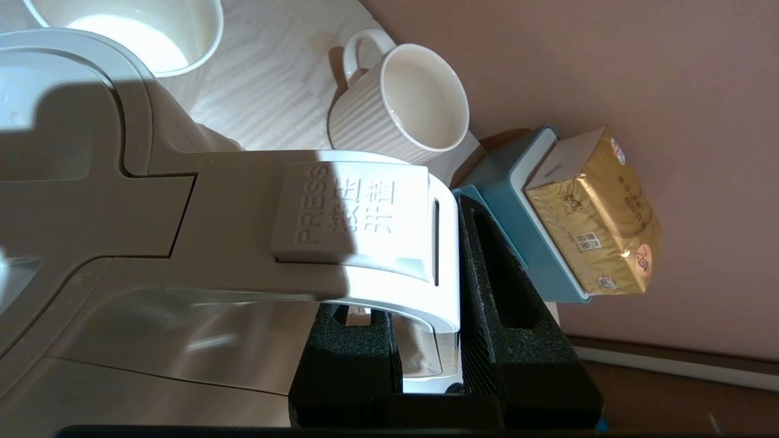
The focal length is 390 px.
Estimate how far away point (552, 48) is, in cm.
35.9
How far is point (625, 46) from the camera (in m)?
0.327
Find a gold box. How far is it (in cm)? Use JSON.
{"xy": [582, 189], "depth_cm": 34.1}
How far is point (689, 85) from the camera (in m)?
0.326
